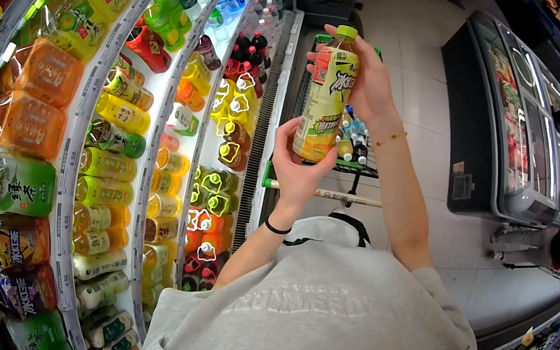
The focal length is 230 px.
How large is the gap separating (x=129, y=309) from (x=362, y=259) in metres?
0.678

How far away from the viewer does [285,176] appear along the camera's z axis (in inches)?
14.31

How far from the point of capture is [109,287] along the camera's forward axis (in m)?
0.412

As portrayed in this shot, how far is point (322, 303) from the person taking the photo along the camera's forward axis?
26.6 cm

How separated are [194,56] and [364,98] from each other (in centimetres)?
69.7

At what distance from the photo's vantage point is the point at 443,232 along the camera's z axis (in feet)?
5.176

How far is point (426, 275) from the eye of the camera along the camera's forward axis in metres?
0.277

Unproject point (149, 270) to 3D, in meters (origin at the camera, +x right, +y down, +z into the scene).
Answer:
(-0.468, 0.333, 0.653)

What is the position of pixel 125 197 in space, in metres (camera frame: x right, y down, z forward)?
(-0.406, 0.052, 0.489)

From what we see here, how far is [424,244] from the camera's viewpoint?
341 mm

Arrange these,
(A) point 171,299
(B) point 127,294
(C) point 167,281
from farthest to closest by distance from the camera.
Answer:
(C) point 167,281
(B) point 127,294
(A) point 171,299

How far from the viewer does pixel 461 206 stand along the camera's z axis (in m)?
1.418

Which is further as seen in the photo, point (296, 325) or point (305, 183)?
point (305, 183)

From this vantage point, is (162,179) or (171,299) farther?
(162,179)

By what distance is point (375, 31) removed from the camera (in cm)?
198.4

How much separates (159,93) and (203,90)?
0.949 feet

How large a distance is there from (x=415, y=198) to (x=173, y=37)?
72.8 cm

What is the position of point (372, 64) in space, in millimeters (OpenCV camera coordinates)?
(127, -157, 271)

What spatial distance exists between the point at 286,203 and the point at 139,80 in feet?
1.878

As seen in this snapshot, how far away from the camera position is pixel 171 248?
769 millimetres

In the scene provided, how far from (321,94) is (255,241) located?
27.5cm

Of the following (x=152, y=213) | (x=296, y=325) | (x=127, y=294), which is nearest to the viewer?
(x=296, y=325)
